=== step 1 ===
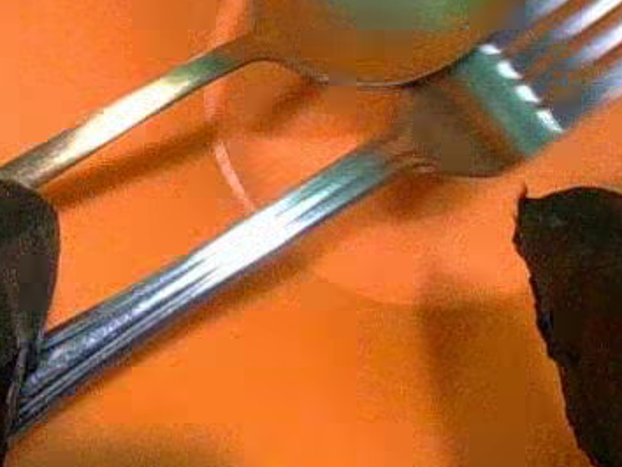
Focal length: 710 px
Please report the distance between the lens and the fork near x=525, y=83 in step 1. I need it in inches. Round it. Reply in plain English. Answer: Looking through the camera, the fork near x=525, y=83 in step 1 is about 5 inches away.
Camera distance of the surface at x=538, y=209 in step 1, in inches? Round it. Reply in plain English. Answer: Seen from the camera, the surface at x=538, y=209 in step 1 lies at a depth of 4 inches.
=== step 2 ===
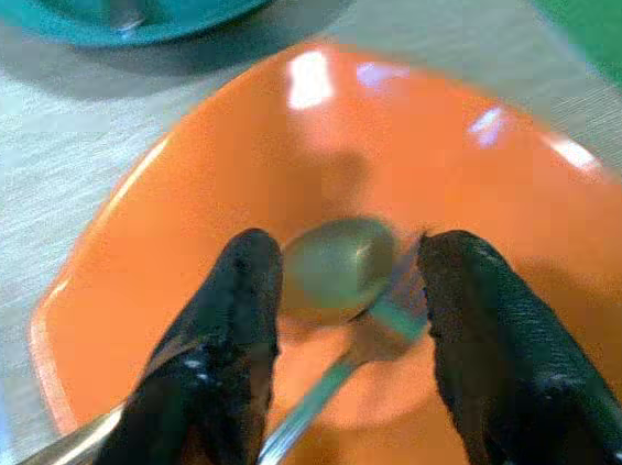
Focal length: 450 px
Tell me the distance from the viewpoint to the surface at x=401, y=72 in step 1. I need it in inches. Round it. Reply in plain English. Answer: The camera sees the surface at x=401, y=72 in step 1 at a depth of 5 inches.
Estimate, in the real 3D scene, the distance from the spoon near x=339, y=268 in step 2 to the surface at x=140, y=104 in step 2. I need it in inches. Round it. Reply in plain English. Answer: The surface at x=140, y=104 in step 2 lies at a distance from the spoon near x=339, y=268 in step 2 of about 5 inches.
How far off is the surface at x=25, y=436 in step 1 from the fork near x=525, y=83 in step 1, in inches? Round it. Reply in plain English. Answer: Measured in 3D, the distance from the fork near x=525, y=83 in step 1 to the surface at x=25, y=436 in step 1 is 4 inches.
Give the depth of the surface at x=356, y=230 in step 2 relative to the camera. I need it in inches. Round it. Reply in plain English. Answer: The camera sees the surface at x=356, y=230 in step 2 at a depth of 7 inches.
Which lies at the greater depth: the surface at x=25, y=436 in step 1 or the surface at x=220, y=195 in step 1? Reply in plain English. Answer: Measured from the camera, the farther of the surface at x=25, y=436 in step 1 and the surface at x=220, y=195 in step 1 is the surface at x=220, y=195 in step 1.
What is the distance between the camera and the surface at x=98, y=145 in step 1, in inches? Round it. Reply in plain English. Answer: The surface at x=98, y=145 in step 1 has a depth from the camera of 4 inches.
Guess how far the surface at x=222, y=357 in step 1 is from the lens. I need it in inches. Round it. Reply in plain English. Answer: The depth at the surface at x=222, y=357 in step 1 is 4 inches.
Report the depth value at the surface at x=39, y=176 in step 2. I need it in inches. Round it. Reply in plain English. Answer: The estimated depth of the surface at x=39, y=176 in step 2 from the camera is 9 inches.
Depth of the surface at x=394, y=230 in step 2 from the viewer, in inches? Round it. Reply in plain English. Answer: The distance between the camera and the surface at x=394, y=230 in step 2 comes out to 7 inches.
